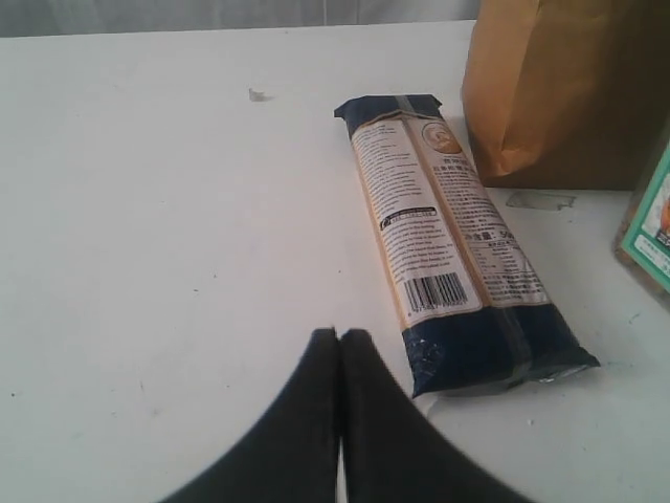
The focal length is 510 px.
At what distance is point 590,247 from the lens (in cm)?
35.3

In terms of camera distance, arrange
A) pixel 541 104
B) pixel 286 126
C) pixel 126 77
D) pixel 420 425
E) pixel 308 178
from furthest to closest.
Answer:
pixel 126 77 > pixel 286 126 > pixel 308 178 > pixel 541 104 > pixel 420 425

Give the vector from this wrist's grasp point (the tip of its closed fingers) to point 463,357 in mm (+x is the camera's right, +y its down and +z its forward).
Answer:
(64, 33, 141)

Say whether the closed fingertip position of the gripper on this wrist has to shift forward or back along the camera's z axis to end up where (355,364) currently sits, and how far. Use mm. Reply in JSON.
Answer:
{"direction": "back", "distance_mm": 23}

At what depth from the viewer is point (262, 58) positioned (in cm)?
59.1

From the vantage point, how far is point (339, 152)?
441 millimetres

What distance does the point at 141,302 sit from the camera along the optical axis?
1.022 feet

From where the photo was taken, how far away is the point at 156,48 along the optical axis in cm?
60.8

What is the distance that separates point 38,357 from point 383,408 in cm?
26.4

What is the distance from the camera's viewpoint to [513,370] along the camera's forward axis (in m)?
0.259

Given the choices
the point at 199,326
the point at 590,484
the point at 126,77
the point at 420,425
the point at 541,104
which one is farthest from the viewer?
the point at 126,77

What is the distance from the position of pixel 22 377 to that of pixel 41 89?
14.21 inches

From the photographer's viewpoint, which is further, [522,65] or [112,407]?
[522,65]

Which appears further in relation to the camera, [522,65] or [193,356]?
[522,65]

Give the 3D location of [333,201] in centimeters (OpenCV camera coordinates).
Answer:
(0.0, -2.0, 39.0)

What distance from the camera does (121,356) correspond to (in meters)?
0.282

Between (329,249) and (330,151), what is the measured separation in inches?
4.88

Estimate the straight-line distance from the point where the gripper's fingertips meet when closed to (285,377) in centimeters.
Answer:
16.2

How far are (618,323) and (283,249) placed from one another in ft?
0.685

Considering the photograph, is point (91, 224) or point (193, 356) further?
point (91, 224)

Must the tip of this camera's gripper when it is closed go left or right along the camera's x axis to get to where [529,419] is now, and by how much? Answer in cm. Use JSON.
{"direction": "right", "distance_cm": 9.4}

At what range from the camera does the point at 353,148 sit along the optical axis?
1.377 ft

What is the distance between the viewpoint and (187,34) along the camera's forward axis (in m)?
0.642

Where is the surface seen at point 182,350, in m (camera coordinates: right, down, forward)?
(-0.083, 0.067, 0.285)

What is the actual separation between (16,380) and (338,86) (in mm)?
388

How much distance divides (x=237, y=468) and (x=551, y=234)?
1.117 feet

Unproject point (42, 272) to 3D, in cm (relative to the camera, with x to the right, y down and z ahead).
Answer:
(-18.5, 2.8, 33.0)
